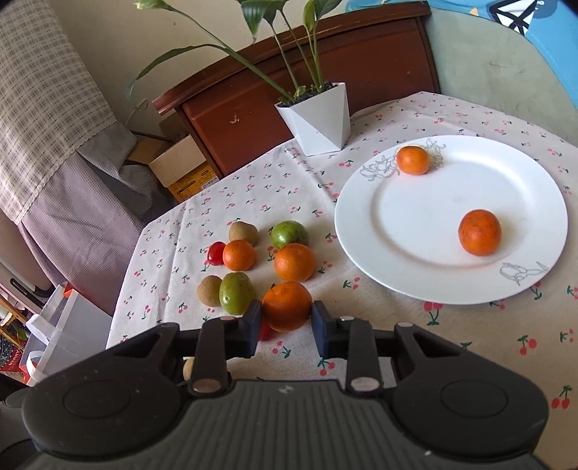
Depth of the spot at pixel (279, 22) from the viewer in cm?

59.0 centimetres

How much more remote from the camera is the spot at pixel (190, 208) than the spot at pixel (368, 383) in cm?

34.7 centimetres

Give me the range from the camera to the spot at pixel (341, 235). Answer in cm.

20.7 centimetres

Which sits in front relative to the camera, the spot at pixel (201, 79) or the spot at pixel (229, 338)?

The spot at pixel (229, 338)

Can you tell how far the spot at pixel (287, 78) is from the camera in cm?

36.1 centimetres

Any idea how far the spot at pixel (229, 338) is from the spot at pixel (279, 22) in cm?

84.0 centimetres

